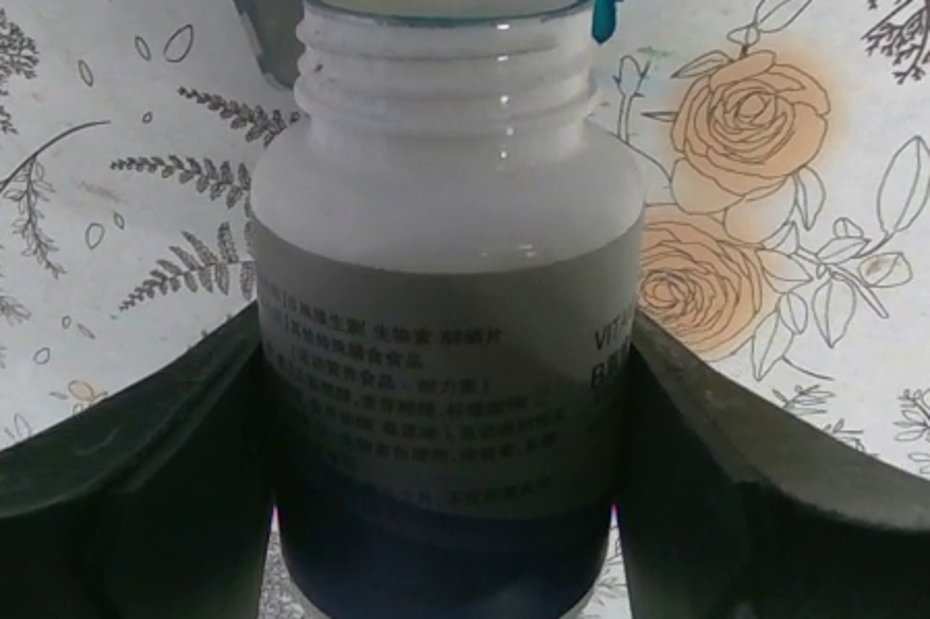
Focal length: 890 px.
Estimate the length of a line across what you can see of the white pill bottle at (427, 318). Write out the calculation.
True size ≈ 4.4 cm
Opposite edges: (262, 318), (630, 318)
Size in pixels = 630 - 262 = 368 px
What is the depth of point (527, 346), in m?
0.098
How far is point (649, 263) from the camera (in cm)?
17.9
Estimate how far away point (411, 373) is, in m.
0.098
